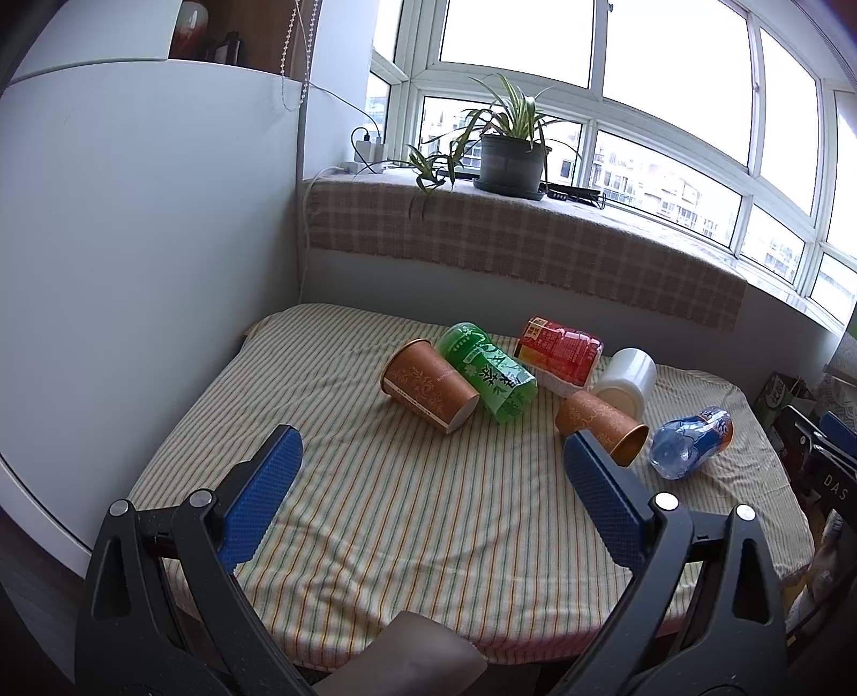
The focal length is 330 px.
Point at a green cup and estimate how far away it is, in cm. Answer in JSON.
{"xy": [485, 370], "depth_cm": 33.8}
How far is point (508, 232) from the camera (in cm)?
51.5
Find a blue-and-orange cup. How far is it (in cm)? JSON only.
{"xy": [691, 442], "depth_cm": 24.5}
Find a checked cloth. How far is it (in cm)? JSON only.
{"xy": [525, 247], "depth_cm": 52.1}
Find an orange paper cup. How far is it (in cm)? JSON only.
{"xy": [429, 386], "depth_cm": 30.5}
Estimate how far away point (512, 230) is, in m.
0.512
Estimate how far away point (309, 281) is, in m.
0.617
